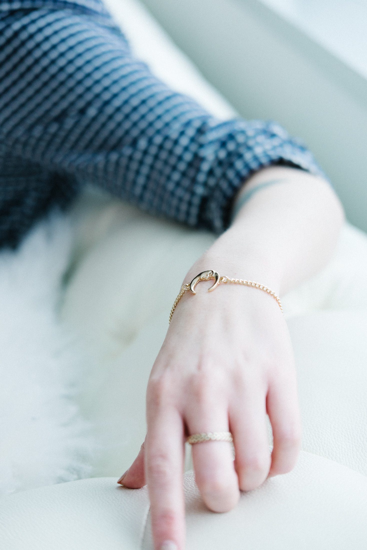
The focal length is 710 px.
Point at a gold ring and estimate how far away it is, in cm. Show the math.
Position in the image: (210, 437)
Opposite edges: (186, 439), (232, 435)
Size in pixels = √((232 − 186)² + (439 − 435)²) = 46 px
Actual size ≈ 2.0 cm
Depth = focal length × actual size ÷ size in pixels = 710 × 2.0 ÷ 46 = 30.9 cm
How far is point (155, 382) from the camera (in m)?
0.323
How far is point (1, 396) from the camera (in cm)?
41.6
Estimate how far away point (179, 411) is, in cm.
31.6
